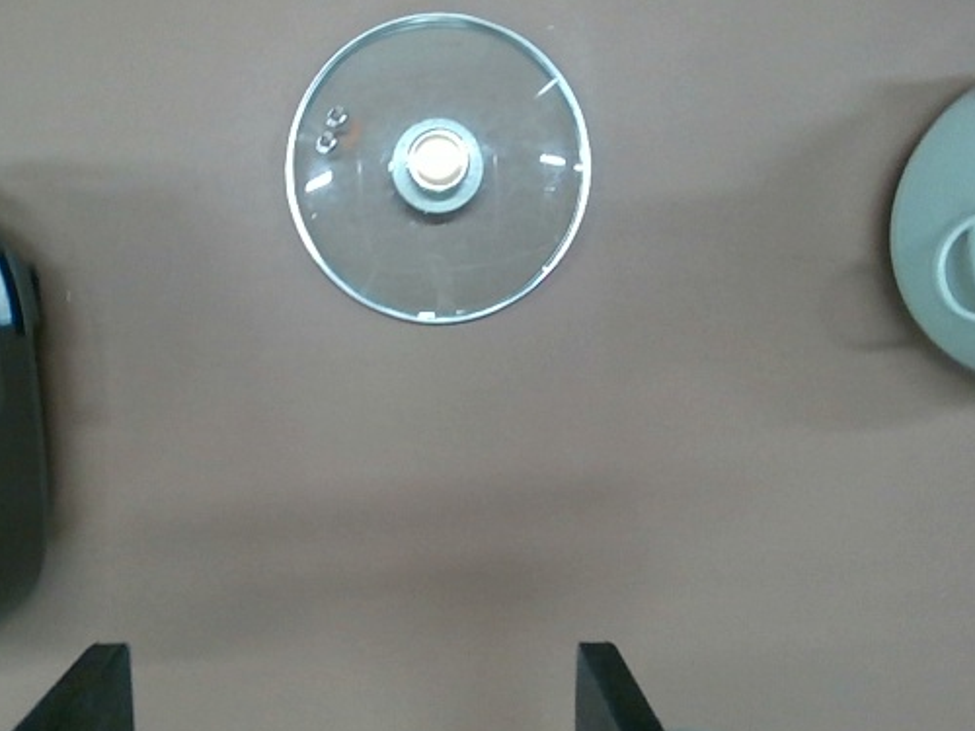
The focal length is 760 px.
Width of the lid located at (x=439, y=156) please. 24.0 centimetres
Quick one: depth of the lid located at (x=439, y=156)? 56.8 centimetres
